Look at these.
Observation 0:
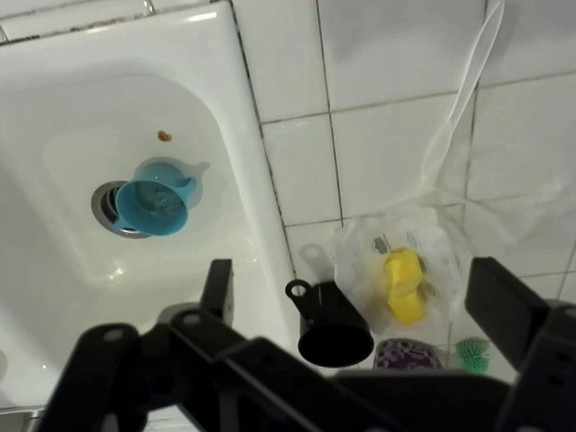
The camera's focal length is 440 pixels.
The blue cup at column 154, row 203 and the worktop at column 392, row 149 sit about 356 millimeters from each other.
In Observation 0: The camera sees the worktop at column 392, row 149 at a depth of 370 millimeters.
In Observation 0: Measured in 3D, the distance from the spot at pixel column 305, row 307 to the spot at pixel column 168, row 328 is 304 millimeters.
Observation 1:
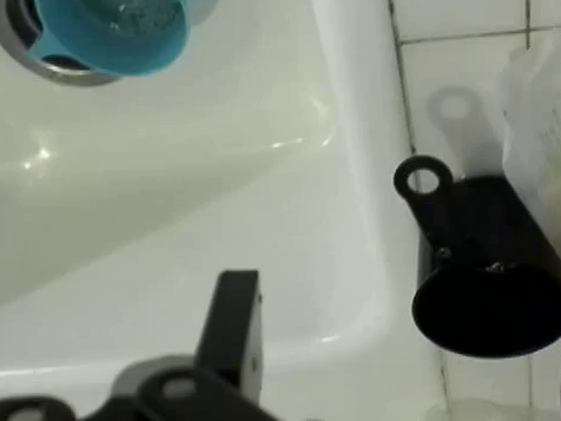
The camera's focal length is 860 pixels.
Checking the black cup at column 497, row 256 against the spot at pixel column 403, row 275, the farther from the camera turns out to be the spot at pixel column 403, row 275.
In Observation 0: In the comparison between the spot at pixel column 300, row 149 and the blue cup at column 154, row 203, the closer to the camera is the spot at pixel column 300, row 149.
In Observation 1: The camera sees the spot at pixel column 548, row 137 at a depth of 372 millimeters.
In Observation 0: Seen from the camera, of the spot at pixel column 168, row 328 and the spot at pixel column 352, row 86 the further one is the spot at pixel column 352, row 86.
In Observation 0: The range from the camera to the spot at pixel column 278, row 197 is 400 millimeters.
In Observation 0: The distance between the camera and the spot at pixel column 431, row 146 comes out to 368 millimeters.
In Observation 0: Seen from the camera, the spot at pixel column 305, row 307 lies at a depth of 406 millimeters.
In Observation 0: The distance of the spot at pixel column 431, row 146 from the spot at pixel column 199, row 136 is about 303 millimeters.
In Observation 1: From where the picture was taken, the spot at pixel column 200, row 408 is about 112 millimeters away.
